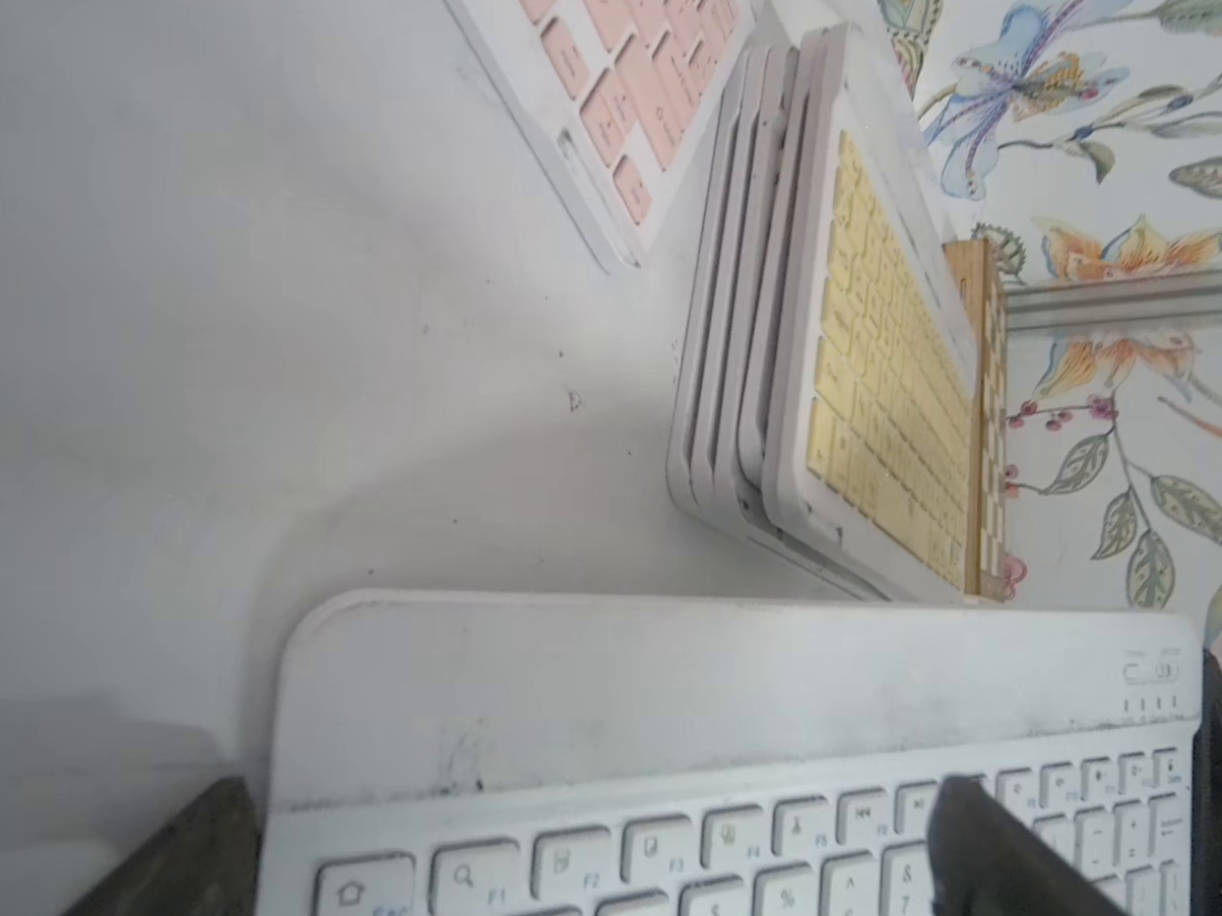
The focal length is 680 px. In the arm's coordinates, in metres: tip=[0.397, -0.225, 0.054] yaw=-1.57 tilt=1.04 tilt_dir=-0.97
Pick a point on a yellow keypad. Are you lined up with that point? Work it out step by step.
Yellow keypad: at (888, 408)
Where the gripper would land if lowered vertically: (499, 783)
Gap right in the image: about 0.169 m
Gap up in the image: about 0.063 m
Image right, in the arm's axes = (cos(yaw), sin(yaw)) = (cos(-1.57), sin(-1.57)) = (0.001, -1.000)
Image up, in the arm's axes = (-sin(yaw), cos(yaw)) = (1.000, 0.001)
Move = gap right * image right + gap up * image up = 0.169 * (0.001, -1.000) + 0.063 * (1.000, 0.001) = (0.063, -0.169) m
Goal = tip + move = (0.397, -0.225) + (0.063, -0.169) = (0.460, -0.394) m
Distance to move = sqrt(0.063^2 + (-0.169)^2) = 0.180 m
Lined up (within 0.02 m)? 0.180 >= 0.02, so no
